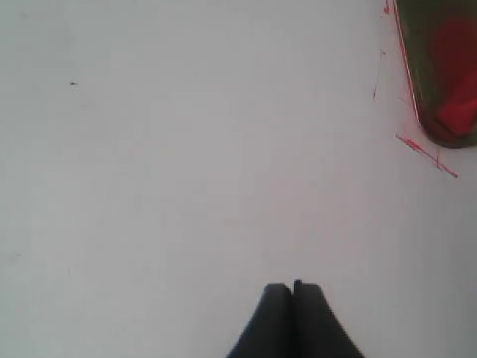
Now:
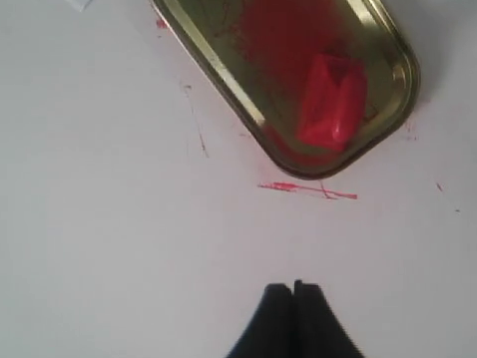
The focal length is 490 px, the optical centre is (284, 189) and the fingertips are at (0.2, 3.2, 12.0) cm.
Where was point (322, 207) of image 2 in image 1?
[429, 173]
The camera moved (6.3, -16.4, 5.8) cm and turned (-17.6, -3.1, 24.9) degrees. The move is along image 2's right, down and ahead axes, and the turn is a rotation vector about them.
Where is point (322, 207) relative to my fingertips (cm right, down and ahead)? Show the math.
In image 1: (429, 173)
Lens distortion: small
Without the rotation = (429, 173) rotated by (17.6, 3.1, -24.9) degrees = (414, -55)
Shift in y = -55 - 207 = -262 px
Pixels from centre = -55 - 189 = -244 px
Depth = (focal length * move down - pixels from centre * move ahead) / shift = (490 * (-16.4) - (-244) * 5.8) / (-262) = (-8036 - (-1415.2)) / (-262) = -6620.8 / (-262) = 25.3 cm
Right of the camera = (x - centre x) * depth / focal length = (322 - 284) * 25.3 / 490 = 2.0 cm
Down from the camera = (y - centre y) * depth / focal length = (207 - 189) * 25.3 / 490 = 0.9 cm
From the fingertips = (right, down, depth) - fingertips = (2.0, 0.9, 25.3) - (0.2, 3.2, 12.0) = (1.8, -2.3, 13.3) cm
Between the fingers? no
